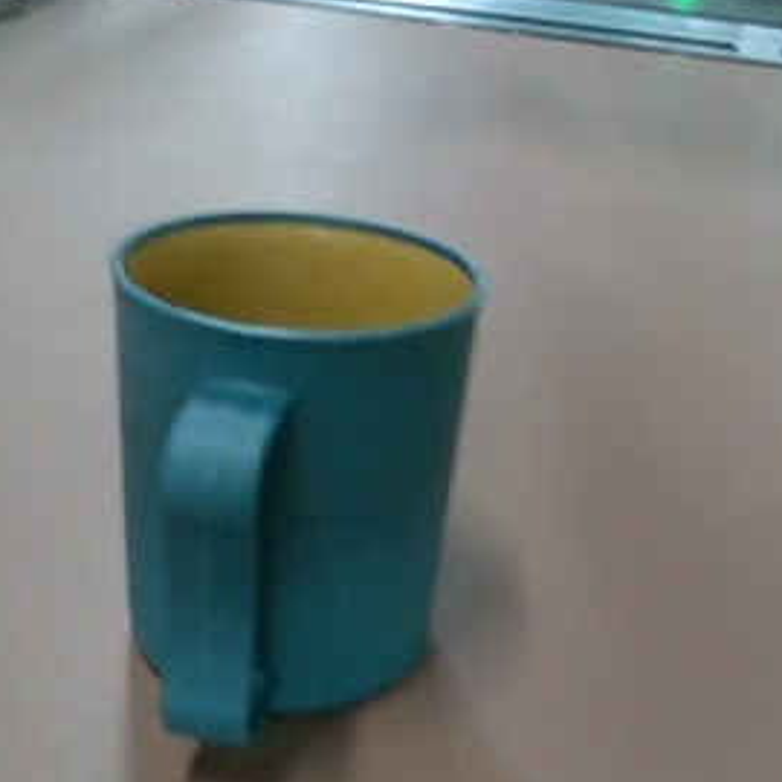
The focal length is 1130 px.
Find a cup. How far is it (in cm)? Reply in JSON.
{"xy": [296, 470], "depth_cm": 21.7}
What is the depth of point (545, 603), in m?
0.304
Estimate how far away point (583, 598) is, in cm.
30.9
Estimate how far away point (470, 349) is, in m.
0.234
